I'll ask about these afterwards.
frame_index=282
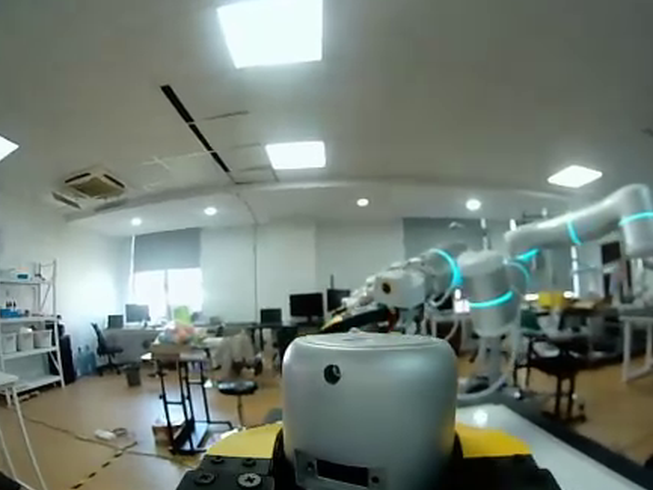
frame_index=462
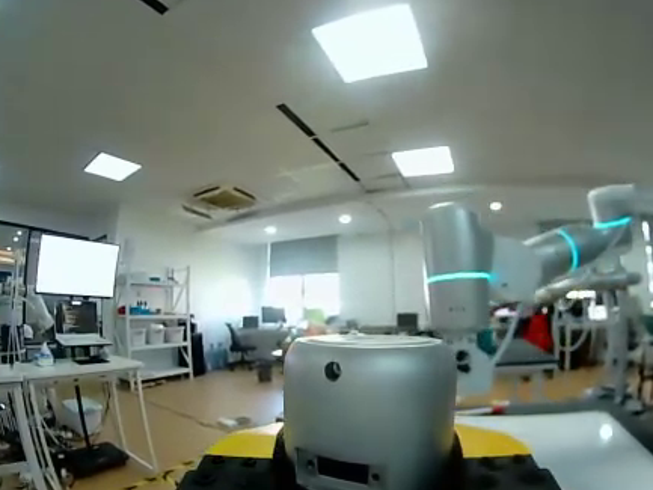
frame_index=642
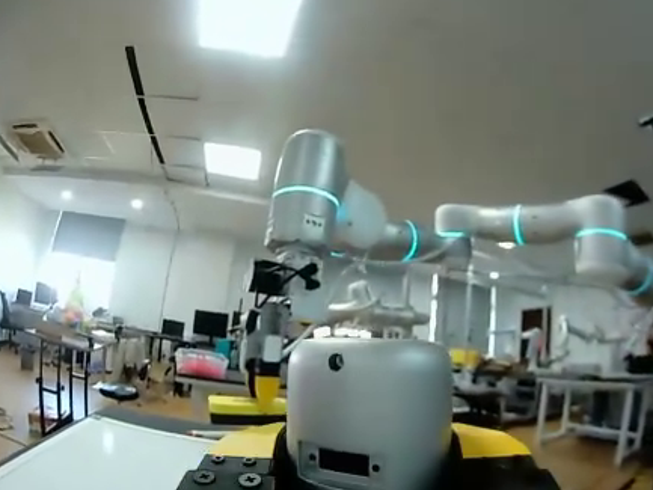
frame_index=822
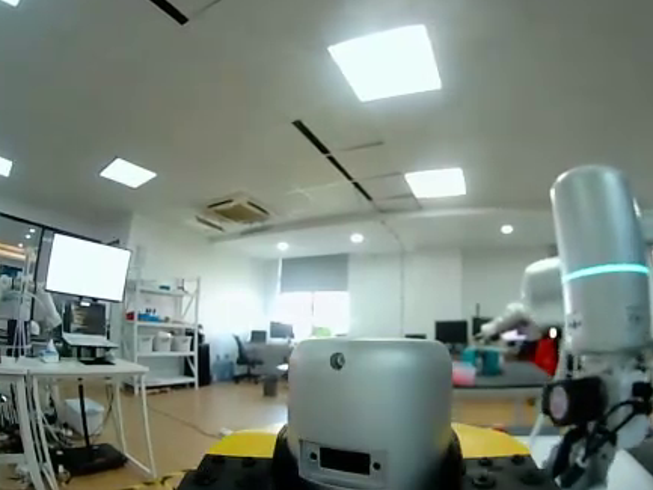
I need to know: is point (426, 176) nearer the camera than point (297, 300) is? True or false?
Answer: true
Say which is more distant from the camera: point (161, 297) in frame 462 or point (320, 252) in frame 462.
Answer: Point (320, 252) in frame 462.
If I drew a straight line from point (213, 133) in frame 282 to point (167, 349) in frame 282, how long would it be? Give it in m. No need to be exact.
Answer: Around 2.0 m.
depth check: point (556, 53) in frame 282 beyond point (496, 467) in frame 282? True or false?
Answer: true
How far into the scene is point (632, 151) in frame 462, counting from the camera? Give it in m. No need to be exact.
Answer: I'd estimate 2.1 m.
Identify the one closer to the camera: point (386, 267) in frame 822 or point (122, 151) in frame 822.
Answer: Point (122, 151) in frame 822, it seems.
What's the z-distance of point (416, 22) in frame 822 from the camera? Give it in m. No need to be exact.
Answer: It's 1.5 m away.
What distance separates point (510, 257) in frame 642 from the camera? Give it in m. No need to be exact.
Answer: It's about 4.4 m away.
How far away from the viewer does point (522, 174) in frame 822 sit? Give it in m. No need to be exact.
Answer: Point (522, 174) in frame 822 sits about 2.9 m away.
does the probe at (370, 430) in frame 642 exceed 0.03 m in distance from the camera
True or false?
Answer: true
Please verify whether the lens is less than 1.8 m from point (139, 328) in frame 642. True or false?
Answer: false
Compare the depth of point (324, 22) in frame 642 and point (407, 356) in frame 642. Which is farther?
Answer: I think point (324, 22) in frame 642.
